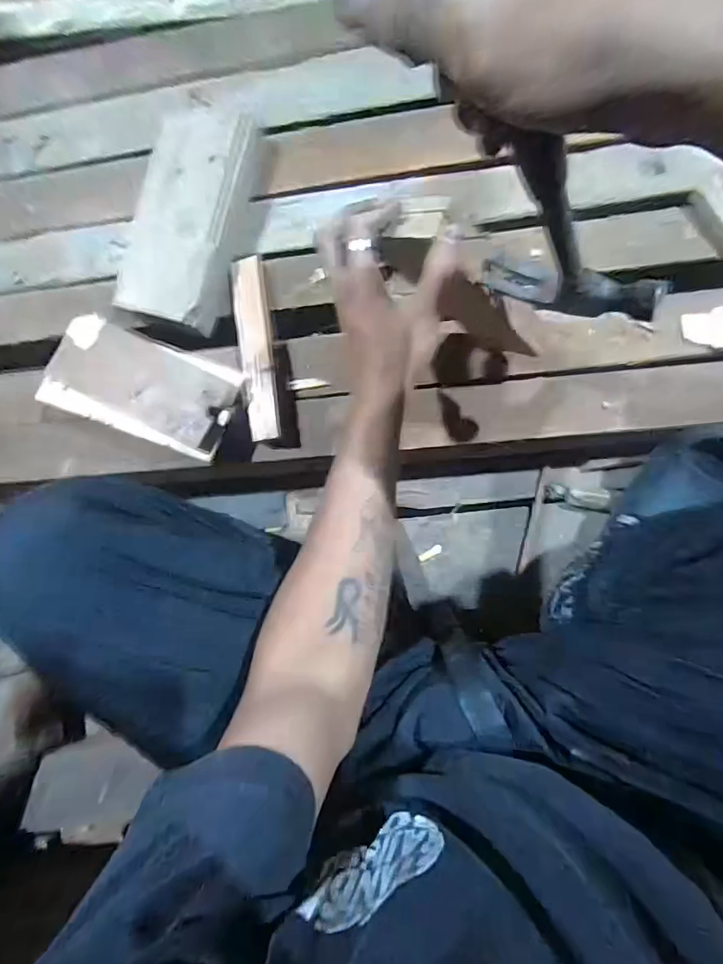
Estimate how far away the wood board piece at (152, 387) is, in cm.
53.4
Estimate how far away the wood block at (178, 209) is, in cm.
55.7
